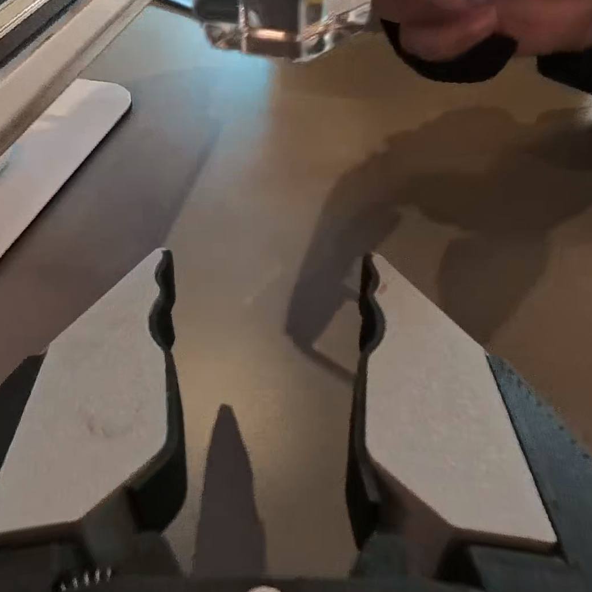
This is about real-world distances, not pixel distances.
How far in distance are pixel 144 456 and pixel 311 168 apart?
0.752 ft

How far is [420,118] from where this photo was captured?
0.298 m

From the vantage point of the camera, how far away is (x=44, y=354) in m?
0.090

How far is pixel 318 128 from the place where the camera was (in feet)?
0.971

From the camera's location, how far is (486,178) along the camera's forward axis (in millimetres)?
263

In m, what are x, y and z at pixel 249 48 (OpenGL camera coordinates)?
(-0.014, 0.072, -0.132)

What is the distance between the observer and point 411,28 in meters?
0.214

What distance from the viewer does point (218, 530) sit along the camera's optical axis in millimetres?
159

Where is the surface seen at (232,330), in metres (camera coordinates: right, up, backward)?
(-0.030, -0.016, -0.208)

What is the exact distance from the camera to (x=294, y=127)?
0.298 meters

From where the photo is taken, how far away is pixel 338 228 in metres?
0.244

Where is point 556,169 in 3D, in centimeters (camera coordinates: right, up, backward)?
(14.4, 7.0, -26.5)

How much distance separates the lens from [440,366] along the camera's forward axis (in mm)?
91
